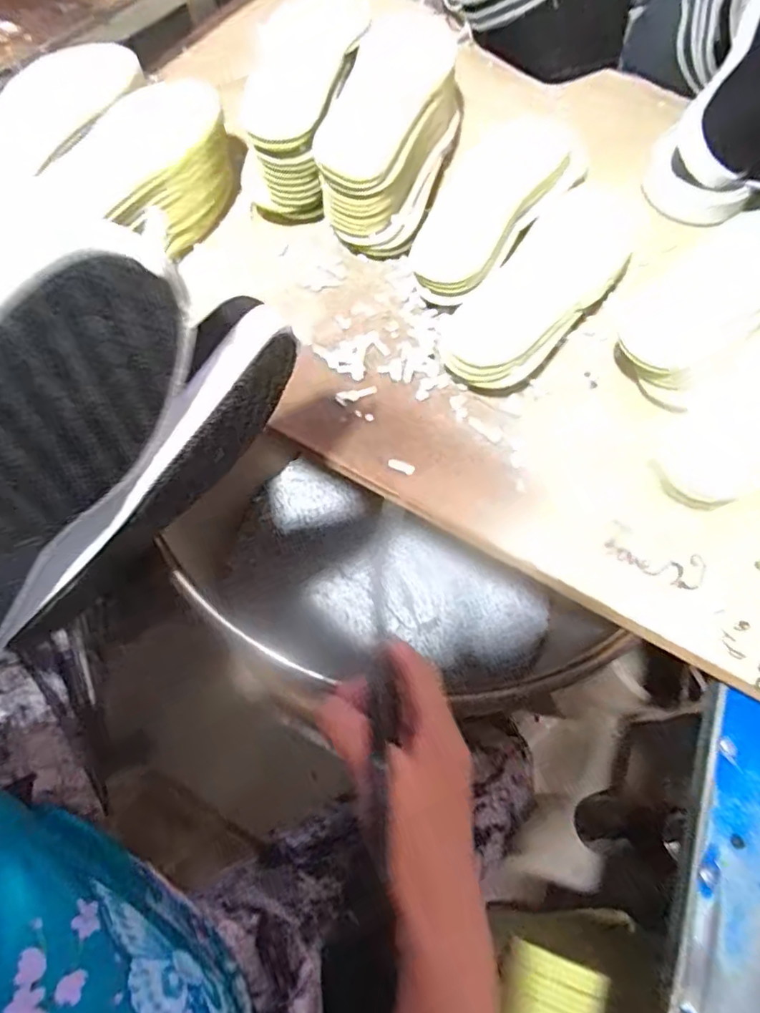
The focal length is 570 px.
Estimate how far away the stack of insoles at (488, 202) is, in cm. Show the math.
Endpoints: (569, 129), (417, 286)
True span ≈ 20.1 cm
Span in the image = √((569 - 417)² + (286 - 129)²) = 219 px
Depth = focal length · true span / span in the image = 570 · 20.1 / 219 = 52.3 cm
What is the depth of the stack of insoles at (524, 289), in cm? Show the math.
Endpoints: (619, 206), (459, 381)
True span ≈ 20.6 cm
Span in the image = √((619 - 459)² + (381 - 206)²) = 237 px
Depth = focal length · true span / span in the image = 570 · 20.6 / 237 = 49.5 cm
